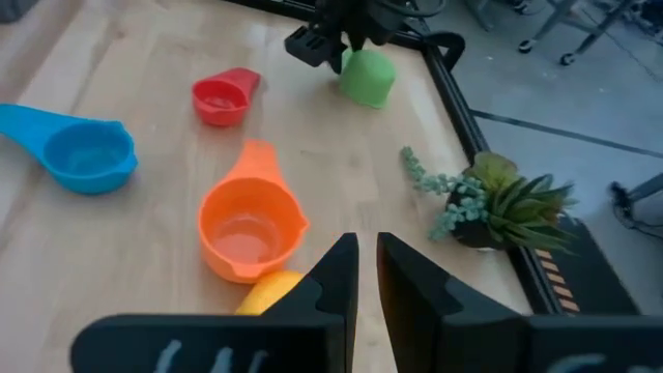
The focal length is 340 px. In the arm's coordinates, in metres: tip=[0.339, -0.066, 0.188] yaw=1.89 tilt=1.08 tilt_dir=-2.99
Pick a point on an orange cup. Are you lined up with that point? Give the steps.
Orange cup: pixel (252, 219)
Spot straight below the gripper: (270, 369)
Error right in the picture ≈ -0.034 m
Error up in the picture ≈ 0.122 m
Picture right, in the arm's axes = (cos(yaw), sin(yaw)) = (cos(1.89), sin(1.89)) = (-0.314, 0.949)
Picture up, in the arm's axes = (-sin(yaw), cos(yaw)) = (-0.949, -0.314)
Move = error right * picture right + error up * picture up = -0.034 * (-0.314, 0.949) + 0.122 * (-0.949, -0.314) = (-0.105, -0.071) m
Goal = tip + move = (0.339, -0.066) + (-0.105, -0.071) = (0.234, -0.137) m
Distance to move = sqrt((-0.105)^2 + (-0.071)^2) = 0.127 m
Lined up (within 0.02 m)? 0.127 >= 0.02, so no
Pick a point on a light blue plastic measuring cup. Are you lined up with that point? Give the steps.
Light blue plastic measuring cup: pixel (81, 148)
Spot straight below the gripper: (270, 369)
Error right in the picture ≈ -0.193 m
Error up in the picture ≈ 0.160 m
Picture right, in the arm's axes = (cos(yaw), sin(yaw)) = (cos(1.89), sin(1.89)) = (-0.314, 0.949)
Picture up, in the arm's axes = (-sin(yaw), cos(yaw)) = (-0.949, -0.314)
Move = error right * picture right + error up * picture up = -0.193 * (-0.314, 0.949) + 0.160 * (-0.949, -0.314) = (-0.091, -0.233) m
Goal = tip + move = (0.339, -0.066) + (-0.091, -0.233) = (0.248, -0.299) m
Distance to move = sqrt((-0.091)^2 + (-0.233)^2) = 0.250 m
Lined up (within 0.02 m)? 0.250 >= 0.02, so no
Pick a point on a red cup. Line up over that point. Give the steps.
Red cup: pixel (222, 91)
Spot straight below the gripper: (270, 369)
Error right in the picture ≈ -0.094 m
Error up in the picture ≈ 0.273 m
Picture right, in the arm's axes = (cos(yaw), sin(yaw)) = (cos(1.89), sin(1.89)) = (-0.314, 0.949)
Picture up, in the arm's axes = (-sin(yaw), cos(yaw)) = (-0.949, -0.314)
Move = error right * picture right + error up * picture up = -0.094 * (-0.314, 0.949) + 0.273 * (-0.949, -0.314) = (-0.230, -0.175) m
Goal = tip + move = (0.339, -0.066) + (-0.230, -0.175) = (0.109, -0.241) m
Distance to move = sqrt((-0.230)^2 + (-0.175)^2) = 0.289 m
Lined up already (within 0.02 m)? 0.289 >= 0.02, so no
